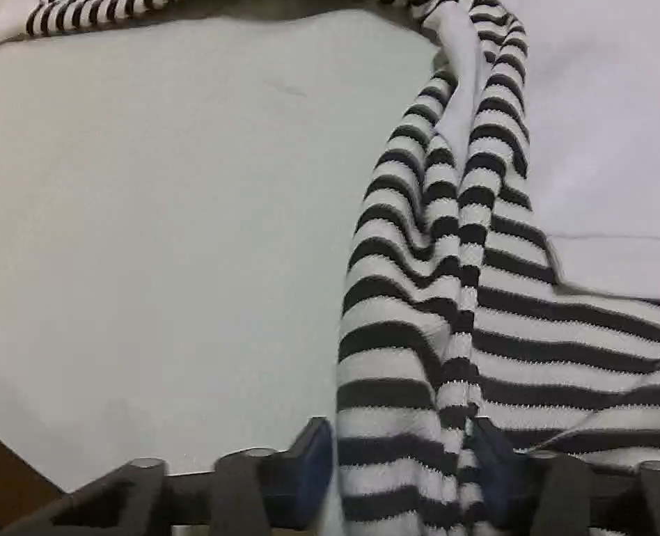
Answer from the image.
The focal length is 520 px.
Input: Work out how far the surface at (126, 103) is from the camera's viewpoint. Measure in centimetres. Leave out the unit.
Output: 21
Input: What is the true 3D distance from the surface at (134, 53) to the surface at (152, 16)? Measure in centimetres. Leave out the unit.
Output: 3
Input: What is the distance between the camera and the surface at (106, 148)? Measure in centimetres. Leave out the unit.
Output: 19
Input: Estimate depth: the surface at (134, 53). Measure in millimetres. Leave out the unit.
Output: 224
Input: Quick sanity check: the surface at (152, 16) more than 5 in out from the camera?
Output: yes
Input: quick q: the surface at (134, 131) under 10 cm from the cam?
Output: no
